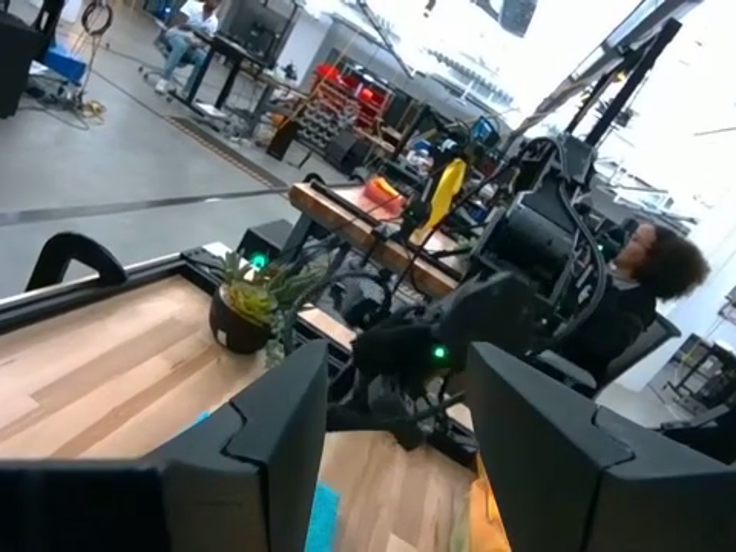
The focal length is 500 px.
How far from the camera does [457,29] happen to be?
4.850 metres

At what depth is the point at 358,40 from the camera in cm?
511.8

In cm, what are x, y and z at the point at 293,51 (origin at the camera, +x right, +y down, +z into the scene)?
(-79.0, -238.0, 525.2)

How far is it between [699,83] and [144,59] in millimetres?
5345

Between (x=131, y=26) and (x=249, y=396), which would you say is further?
(x=131, y=26)

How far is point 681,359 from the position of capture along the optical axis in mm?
4723

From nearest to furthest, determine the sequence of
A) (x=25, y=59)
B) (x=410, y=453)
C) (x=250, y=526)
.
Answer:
(x=250, y=526) → (x=410, y=453) → (x=25, y=59)

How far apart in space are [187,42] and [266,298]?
5.509m

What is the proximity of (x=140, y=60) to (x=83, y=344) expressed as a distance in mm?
5865

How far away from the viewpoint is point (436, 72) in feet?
16.371

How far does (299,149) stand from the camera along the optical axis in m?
5.589

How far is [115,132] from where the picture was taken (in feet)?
12.814

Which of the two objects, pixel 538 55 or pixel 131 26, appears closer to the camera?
pixel 538 55

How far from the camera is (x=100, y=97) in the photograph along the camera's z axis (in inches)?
176.44

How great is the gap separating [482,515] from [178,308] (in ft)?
1.417

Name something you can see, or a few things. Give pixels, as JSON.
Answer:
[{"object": "person", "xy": [641, 284]}]

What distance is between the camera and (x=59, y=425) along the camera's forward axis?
0.395 metres

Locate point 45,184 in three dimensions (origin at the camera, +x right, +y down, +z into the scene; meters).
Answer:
(-1.726, -0.488, 2.610)
